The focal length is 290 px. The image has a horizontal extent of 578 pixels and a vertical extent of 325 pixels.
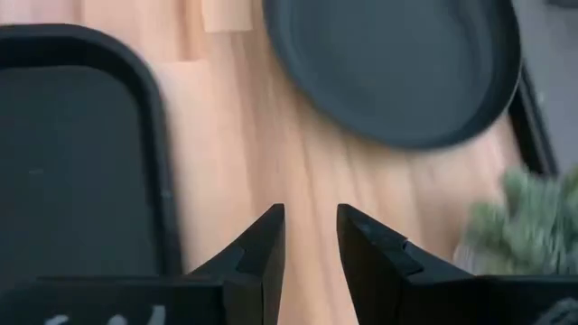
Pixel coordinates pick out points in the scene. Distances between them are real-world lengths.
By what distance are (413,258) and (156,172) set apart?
18.6 cm

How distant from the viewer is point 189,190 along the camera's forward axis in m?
0.225

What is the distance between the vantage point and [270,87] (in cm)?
25.5

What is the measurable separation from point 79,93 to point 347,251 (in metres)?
0.231

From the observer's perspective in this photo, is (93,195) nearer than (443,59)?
Yes

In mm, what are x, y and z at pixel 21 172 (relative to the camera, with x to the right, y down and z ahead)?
(-185, 6, 201)

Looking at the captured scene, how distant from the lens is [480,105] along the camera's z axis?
28.0 centimetres

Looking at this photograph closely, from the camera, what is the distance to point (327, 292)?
0.773 ft

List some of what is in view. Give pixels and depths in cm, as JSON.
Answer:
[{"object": "plate", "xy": [396, 62], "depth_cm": 28.5}]

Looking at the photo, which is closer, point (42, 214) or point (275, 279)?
point (275, 279)

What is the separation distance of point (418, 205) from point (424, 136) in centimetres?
6.3

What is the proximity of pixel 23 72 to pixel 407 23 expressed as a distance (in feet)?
1.105

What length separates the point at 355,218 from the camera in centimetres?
8.9

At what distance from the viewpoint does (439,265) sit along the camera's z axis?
6.1cm

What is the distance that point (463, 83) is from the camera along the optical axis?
11.46 inches

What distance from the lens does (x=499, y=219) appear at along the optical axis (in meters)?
0.183

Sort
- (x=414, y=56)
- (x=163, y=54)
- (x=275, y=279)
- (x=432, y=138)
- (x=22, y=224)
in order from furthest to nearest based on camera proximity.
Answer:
(x=414, y=56), (x=432, y=138), (x=163, y=54), (x=22, y=224), (x=275, y=279)

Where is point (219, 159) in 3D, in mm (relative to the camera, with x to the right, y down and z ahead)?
(-55, -4, 235)
